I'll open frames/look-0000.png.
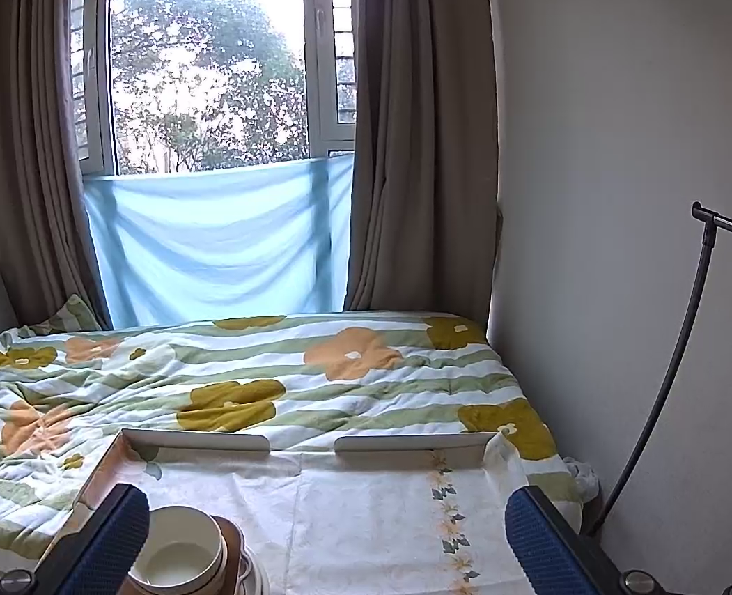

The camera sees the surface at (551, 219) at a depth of 115.8 cm.
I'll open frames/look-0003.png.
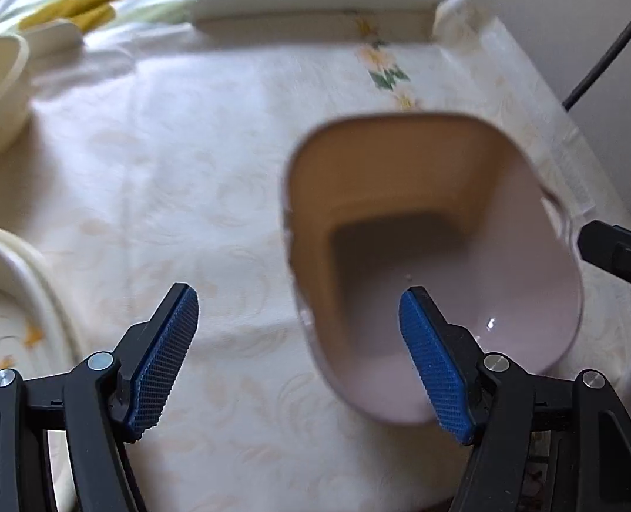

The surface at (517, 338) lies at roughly 16.3 cm from the camera.
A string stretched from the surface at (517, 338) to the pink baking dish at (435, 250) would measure 7.2 cm.
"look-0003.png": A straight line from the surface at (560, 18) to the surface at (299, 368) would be 73.2 cm long.
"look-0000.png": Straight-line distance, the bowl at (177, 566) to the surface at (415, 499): 32.5 cm.
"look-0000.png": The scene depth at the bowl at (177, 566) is 35.0 cm.
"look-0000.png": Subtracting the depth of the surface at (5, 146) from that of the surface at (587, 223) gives -22.9 cm.
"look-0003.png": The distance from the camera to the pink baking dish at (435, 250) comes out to 20.6 cm.
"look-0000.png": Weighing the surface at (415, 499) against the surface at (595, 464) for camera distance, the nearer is the surface at (415, 499).
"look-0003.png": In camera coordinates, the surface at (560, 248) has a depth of 15.2 cm.
